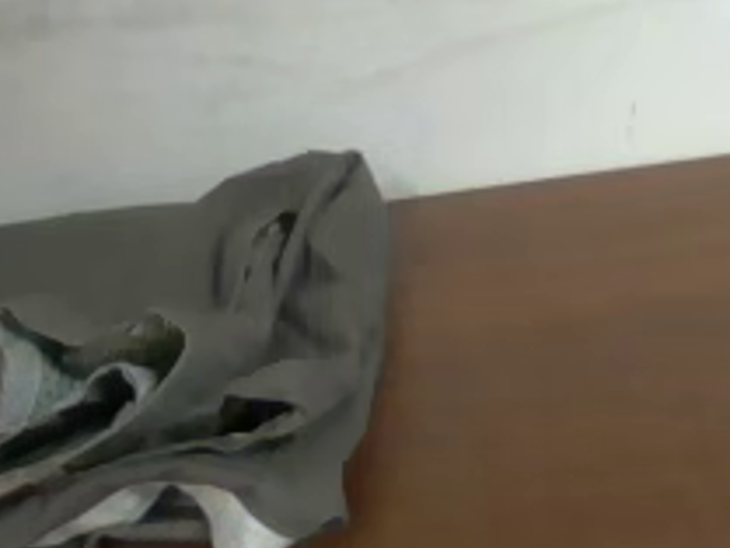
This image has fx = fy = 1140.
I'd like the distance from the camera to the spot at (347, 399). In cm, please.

about 42.7 centimeters

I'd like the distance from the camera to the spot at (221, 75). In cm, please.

about 59.8 centimeters

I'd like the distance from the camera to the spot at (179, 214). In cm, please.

about 54.8 centimeters

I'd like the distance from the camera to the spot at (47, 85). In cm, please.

about 59.8 centimeters

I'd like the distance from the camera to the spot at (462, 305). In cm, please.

about 51.6 centimeters

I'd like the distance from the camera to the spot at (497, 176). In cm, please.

about 62.4 centimeters

